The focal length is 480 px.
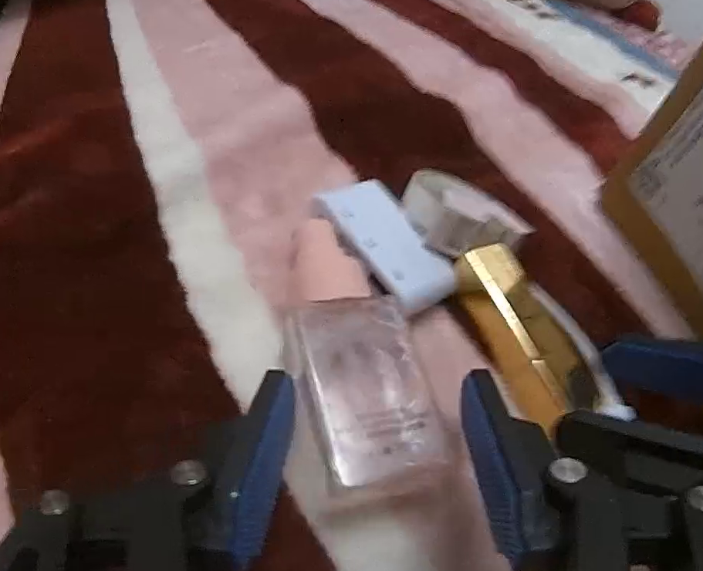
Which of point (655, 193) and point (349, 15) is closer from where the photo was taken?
point (655, 193)

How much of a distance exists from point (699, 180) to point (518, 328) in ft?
0.35

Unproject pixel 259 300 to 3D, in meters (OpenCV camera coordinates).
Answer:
(-0.029, 0.005, 0.150)

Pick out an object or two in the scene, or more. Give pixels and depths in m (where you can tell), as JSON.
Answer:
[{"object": "striped blanket", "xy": [70, 216], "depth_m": 0.153}, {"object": "pink cap", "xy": [325, 268], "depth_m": 0.143}, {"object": "clear bottle", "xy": [371, 393]}]

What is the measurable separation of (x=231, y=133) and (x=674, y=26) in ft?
6.90

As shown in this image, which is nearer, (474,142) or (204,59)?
(474,142)

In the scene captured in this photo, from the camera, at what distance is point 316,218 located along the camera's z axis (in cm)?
16.7

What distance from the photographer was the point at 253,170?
0.596ft

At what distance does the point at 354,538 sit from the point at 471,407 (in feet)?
0.15

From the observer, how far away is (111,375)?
0.12m

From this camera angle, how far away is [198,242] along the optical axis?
15.8 centimetres

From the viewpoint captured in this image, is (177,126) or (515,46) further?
(515,46)

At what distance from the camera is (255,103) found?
8.26 inches

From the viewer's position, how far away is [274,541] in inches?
4.19

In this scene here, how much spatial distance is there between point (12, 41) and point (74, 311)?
0.934 feet

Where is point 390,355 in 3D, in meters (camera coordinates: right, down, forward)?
(0.010, 0.018, 0.123)

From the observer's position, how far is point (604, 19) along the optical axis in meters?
0.51

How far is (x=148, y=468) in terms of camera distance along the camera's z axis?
110 millimetres
